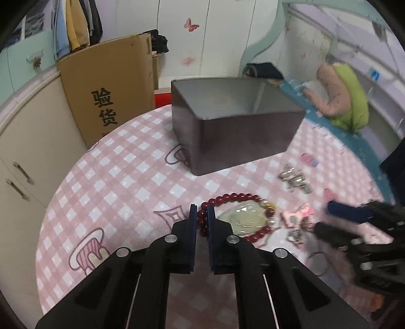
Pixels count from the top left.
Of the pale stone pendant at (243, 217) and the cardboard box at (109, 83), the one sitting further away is the cardboard box.
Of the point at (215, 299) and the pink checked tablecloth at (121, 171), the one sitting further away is the pink checked tablecloth at (121, 171).
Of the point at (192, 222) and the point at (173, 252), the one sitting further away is the point at (192, 222).
